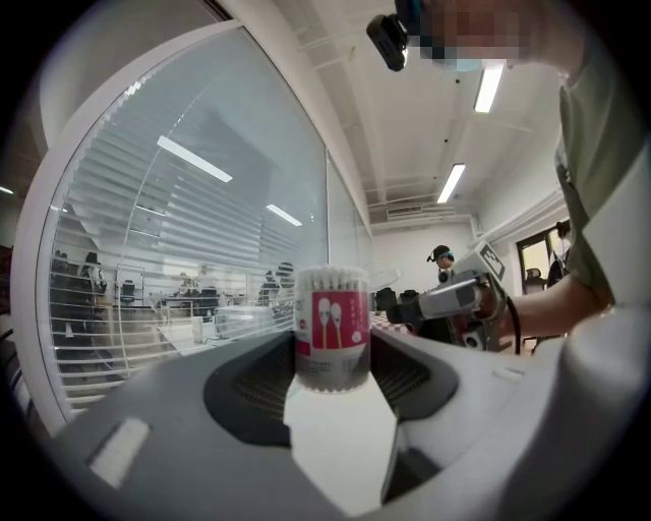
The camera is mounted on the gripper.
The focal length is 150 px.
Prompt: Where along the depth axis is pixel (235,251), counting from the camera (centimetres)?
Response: Approx. 39.2 cm

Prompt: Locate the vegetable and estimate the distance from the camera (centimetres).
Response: No vegetable visible

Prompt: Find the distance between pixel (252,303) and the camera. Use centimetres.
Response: Approx. 43.2 cm

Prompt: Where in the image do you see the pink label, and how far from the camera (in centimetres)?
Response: (333,329), 7.7 cm

